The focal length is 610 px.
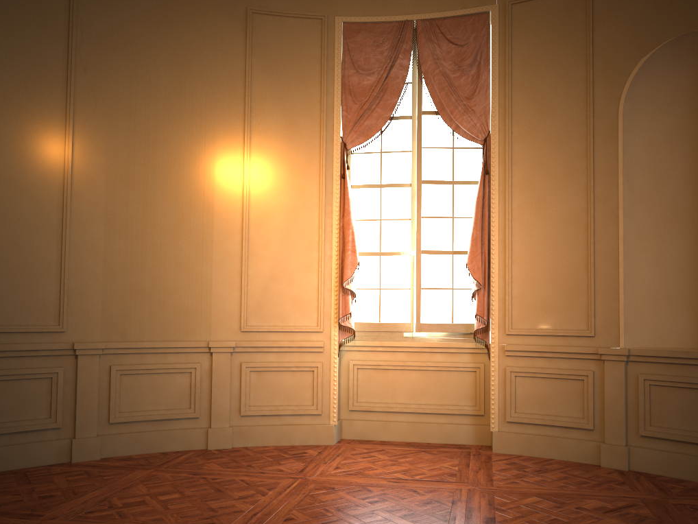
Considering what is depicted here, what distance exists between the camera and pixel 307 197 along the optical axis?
5.38 meters

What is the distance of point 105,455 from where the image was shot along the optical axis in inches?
185

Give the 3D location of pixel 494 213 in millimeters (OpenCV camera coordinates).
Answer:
(1216, -405, 5070)

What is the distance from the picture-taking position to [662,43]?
4427 millimetres

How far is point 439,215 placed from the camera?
211 inches

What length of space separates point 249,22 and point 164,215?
184 centimetres

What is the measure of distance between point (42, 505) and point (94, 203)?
7.46ft

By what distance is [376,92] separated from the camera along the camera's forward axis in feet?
17.6

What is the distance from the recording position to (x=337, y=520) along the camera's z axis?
324 centimetres

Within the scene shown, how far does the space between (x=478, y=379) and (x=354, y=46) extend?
3129 mm

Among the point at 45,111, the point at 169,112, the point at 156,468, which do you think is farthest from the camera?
the point at 169,112

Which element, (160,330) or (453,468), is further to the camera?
(160,330)

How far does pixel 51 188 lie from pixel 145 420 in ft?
6.28

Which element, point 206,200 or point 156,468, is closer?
point 156,468

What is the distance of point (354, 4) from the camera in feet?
18.2

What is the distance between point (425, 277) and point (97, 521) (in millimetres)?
3150

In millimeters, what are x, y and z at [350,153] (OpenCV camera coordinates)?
(18, -992, 5656)

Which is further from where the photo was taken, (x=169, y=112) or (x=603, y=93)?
(x=169, y=112)

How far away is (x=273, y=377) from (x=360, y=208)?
1707mm

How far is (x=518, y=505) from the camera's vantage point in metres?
3.48

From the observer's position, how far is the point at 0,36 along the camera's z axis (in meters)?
4.53

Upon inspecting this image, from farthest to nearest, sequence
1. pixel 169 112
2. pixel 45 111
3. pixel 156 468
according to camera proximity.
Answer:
pixel 169 112
pixel 45 111
pixel 156 468

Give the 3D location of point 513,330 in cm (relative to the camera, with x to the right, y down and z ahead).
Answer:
(134, 56, 490)
